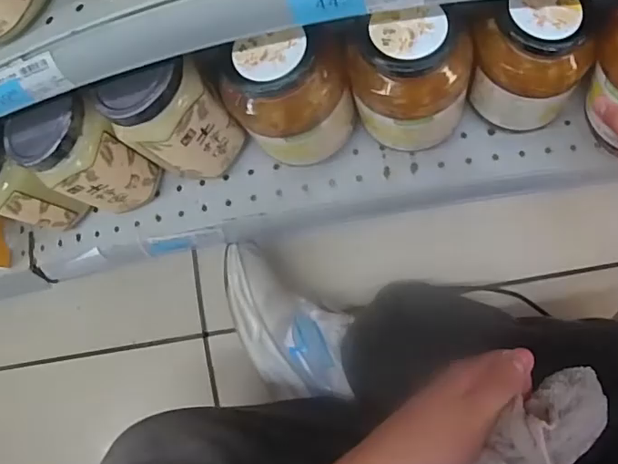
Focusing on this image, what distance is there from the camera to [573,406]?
0.312 metres

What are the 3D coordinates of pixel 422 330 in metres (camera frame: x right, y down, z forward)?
(0.108, 0.094, 0.524)

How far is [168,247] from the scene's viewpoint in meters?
0.552

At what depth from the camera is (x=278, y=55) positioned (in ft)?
1.230

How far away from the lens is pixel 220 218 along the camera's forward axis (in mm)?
536

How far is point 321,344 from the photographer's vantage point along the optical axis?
551 mm

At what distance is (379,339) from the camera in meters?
0.541

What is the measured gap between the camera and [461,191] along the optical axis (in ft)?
1.663

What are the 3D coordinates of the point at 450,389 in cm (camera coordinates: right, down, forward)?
(8.7, 9.9, 33.2)

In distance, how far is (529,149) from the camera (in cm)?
48.5

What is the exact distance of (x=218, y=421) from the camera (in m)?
0.453
